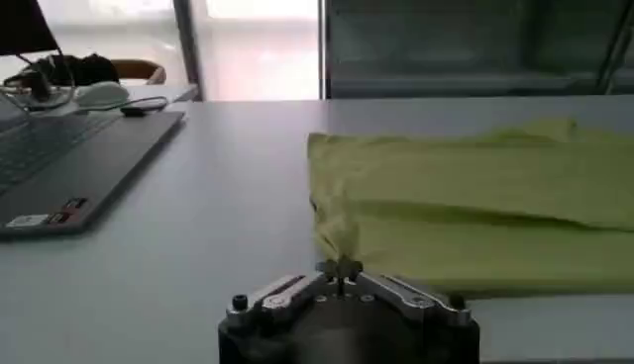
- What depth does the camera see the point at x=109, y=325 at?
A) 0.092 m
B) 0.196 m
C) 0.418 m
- B
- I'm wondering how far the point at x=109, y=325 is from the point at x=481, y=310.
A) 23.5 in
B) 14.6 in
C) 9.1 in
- C
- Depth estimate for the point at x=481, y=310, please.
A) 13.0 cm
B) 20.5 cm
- B
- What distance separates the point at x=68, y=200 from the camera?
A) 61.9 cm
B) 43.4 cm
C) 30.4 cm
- C
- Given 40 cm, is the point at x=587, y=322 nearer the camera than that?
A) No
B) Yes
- B
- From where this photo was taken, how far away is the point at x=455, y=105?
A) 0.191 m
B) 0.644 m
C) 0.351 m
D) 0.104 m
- B
